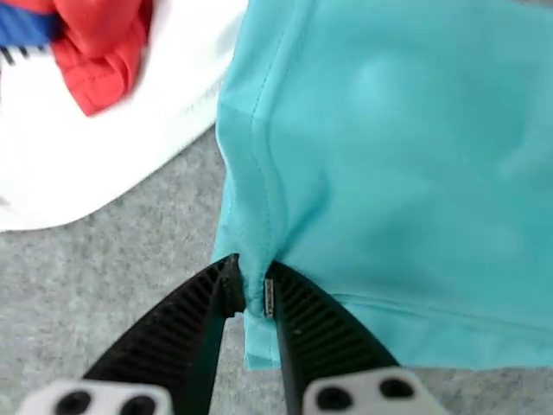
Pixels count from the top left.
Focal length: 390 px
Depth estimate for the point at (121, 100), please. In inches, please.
5.9 in
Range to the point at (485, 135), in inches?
5.3 in
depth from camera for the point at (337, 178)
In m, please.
0.144 m
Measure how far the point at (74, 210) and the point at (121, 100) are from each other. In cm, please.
5.1 cm
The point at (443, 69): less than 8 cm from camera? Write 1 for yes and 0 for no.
0
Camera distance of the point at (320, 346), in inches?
3.5 in
